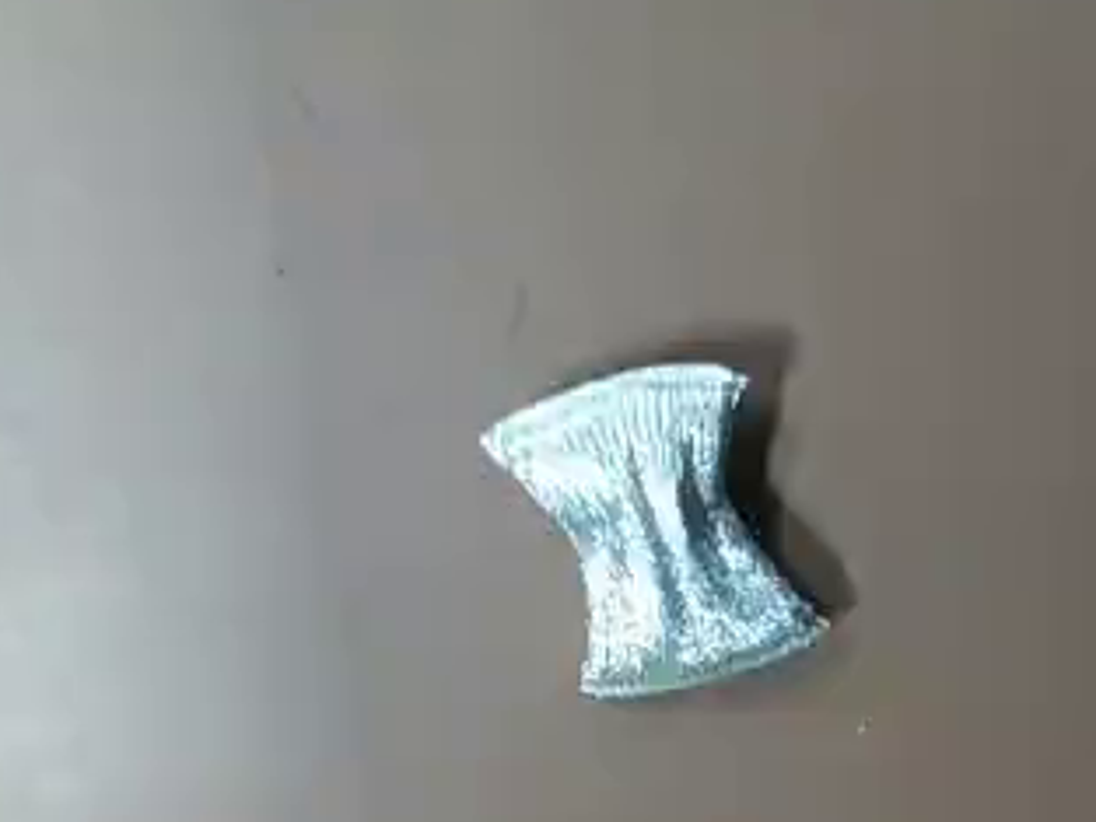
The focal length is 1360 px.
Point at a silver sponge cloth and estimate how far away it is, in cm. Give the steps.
Position in the image: (653, 529)
Endpoints: (601, 380), (706, 684)
Span in the image = √((706 - 601)² + (684 - 380)²) = 322 px
Real span ≈ 11.9 cm
Distance = focal length · real span / span in the image = 1360 · 11.9 / 322 = 50.3 cm
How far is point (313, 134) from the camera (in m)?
0.465
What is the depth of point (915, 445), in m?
0.487
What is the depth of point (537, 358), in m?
0.483
